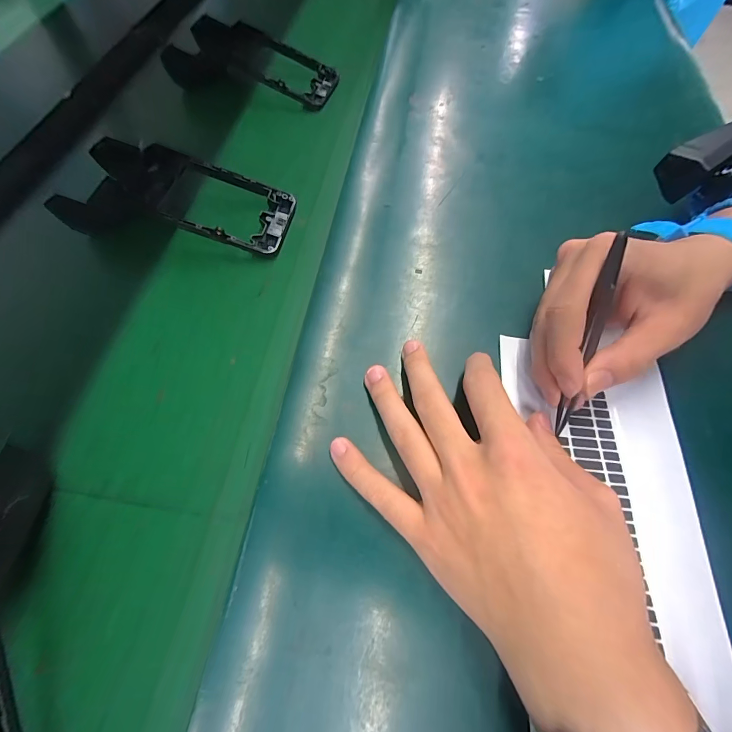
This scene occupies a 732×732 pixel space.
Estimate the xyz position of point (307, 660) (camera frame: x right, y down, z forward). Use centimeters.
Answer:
(-2.7, 13.6, 16.6)

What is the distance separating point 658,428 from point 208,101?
544 mm

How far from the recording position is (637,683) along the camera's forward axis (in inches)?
4.71

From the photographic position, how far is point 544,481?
6.04 inches

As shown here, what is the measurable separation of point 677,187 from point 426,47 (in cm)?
34.3

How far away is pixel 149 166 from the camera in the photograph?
30.4 centimetres

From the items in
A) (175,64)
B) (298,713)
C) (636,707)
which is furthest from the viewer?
(175,64)

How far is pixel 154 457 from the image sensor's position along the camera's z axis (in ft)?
0.729

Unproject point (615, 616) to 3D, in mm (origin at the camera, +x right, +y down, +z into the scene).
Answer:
(91, 91, 131)

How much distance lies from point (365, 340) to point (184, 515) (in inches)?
5.94

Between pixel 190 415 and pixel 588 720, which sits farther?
pixel 190 415

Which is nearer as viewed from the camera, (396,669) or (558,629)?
(558,629)

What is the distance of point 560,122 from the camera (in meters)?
0.375

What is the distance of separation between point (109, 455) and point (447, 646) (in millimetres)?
217

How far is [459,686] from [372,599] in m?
0.052

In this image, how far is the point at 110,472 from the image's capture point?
8.54 inches

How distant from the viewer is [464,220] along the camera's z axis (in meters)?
0.300

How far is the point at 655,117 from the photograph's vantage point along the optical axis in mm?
381

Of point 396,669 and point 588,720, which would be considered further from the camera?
point 396,669

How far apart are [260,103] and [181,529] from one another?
16.61 inches

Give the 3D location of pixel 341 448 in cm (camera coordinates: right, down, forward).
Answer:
(-1.4, 4.7, 20.3)

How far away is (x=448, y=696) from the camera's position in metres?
0.163

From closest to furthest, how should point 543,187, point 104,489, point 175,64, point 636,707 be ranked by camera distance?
point 636,707
point 104,489
point 543,187
point 175,64
